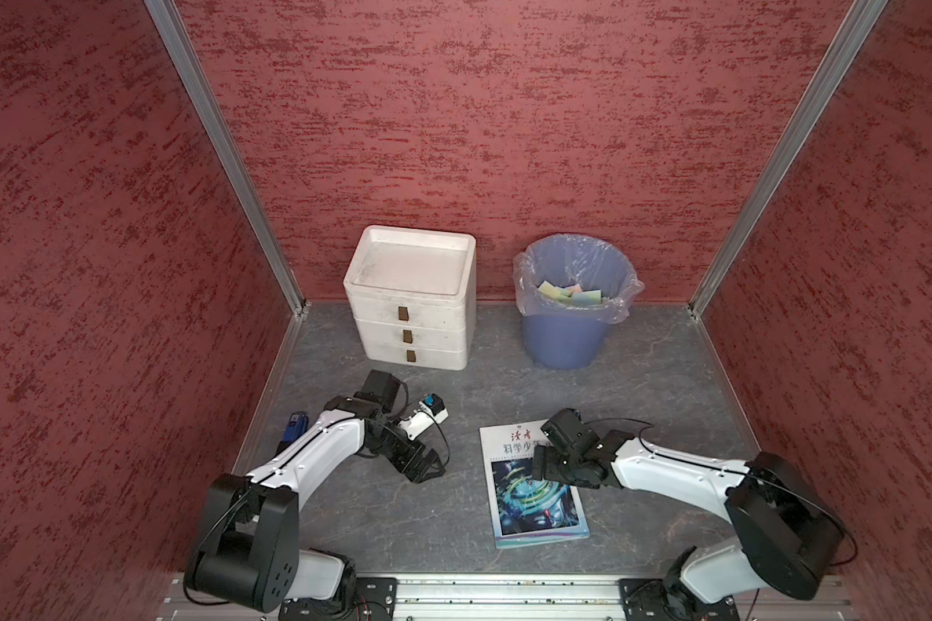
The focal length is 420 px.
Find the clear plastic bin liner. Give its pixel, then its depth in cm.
(563, 274), 106.3 cm
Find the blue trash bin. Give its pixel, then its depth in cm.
(564, 336), 98.3 cm
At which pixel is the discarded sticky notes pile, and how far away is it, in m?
(572, 293), 1.066 m
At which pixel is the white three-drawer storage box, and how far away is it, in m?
(411, 291), 0.916 m
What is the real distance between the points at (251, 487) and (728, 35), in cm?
103.6
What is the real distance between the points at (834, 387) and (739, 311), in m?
0.332
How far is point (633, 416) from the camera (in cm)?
100.4
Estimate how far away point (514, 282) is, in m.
0.935
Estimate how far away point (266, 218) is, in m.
1.039
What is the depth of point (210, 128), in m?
0.855
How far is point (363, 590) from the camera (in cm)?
75.8
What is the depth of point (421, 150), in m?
0.912
